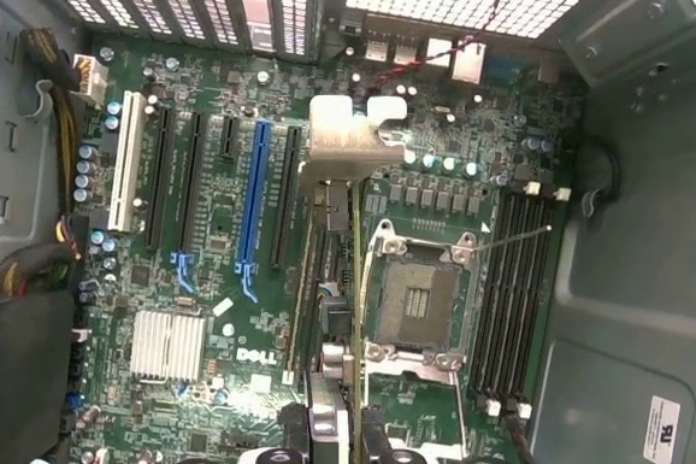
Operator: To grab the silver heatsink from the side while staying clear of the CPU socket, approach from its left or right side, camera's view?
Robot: left
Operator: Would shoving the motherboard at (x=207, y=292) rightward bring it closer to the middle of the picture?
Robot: yes
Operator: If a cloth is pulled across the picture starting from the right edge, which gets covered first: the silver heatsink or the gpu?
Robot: the gpu
